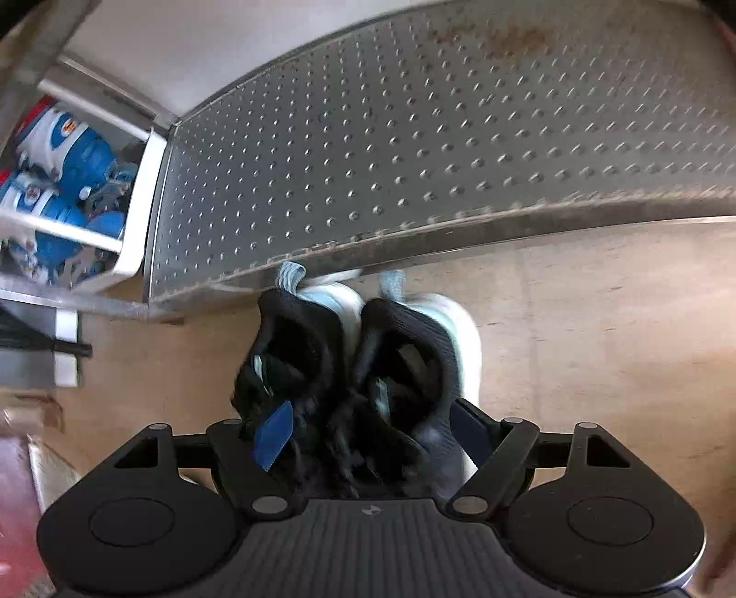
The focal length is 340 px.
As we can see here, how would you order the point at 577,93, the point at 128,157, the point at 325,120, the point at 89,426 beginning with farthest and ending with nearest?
the point at 89,426
the point at 128,157
the point at 325,120
the point at 577,93

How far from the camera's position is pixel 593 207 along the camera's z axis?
19.3 centimetres

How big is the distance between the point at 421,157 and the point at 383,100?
0.259 ft

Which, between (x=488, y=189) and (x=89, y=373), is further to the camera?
(x=89, y=373)

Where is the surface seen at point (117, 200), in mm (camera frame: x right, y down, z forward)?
(-369, -171, 388)

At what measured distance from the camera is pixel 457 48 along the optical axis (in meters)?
0.24

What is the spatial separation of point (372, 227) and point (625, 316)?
0.21m

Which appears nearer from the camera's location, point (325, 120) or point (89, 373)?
point (325, 120)

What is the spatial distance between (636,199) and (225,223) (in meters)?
0.36

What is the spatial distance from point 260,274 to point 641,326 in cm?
31.8

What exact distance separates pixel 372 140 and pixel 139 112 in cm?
38.7

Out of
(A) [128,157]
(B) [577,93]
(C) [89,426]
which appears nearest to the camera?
(B) [577,93]

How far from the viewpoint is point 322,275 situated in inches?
11.35

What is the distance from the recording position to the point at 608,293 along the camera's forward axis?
0.21 metres

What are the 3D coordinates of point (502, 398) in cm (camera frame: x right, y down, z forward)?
(10.0, 6.1, 23.9)

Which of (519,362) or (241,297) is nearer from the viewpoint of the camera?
(519,362)

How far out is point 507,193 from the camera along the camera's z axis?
8.39 inches

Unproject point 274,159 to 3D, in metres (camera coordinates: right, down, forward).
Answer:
(-0.093, -0.154, 0.306)

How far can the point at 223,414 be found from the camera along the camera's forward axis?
0.35 meters

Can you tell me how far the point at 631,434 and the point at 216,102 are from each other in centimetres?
59.5

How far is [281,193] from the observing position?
294mm

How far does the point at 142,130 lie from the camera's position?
0.37 metres

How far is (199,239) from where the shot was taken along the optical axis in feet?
1.09
